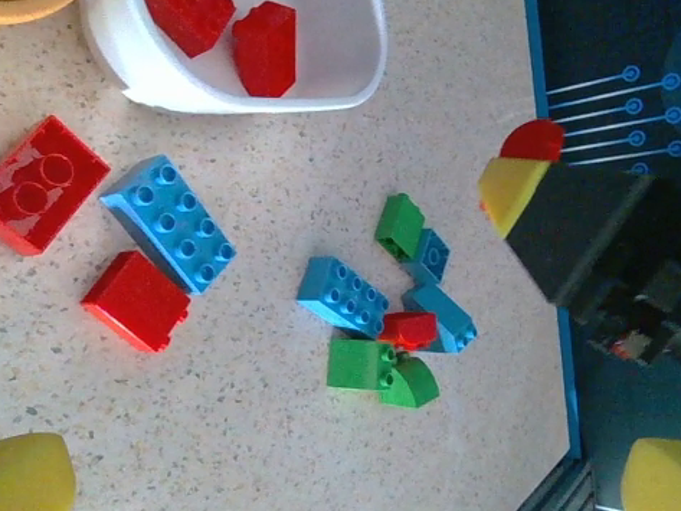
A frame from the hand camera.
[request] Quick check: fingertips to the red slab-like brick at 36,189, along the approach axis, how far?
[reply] 138 mm
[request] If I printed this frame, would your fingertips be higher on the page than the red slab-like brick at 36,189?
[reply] no
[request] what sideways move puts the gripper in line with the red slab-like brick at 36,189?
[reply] left 123 mm
